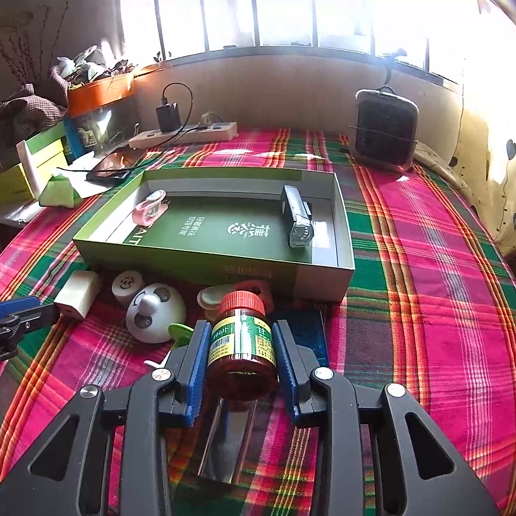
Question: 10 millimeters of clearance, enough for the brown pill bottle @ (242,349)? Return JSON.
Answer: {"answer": false}

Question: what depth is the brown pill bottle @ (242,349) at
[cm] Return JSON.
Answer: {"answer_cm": 9.6}

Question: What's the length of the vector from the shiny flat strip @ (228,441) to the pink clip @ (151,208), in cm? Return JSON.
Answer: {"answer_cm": 23.1}

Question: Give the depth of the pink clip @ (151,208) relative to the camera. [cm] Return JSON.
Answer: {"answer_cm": 25.1}

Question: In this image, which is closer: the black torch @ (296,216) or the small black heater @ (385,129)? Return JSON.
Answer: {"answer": "black torch"}

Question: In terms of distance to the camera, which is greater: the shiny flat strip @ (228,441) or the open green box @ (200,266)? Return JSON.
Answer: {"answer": "open green box"}

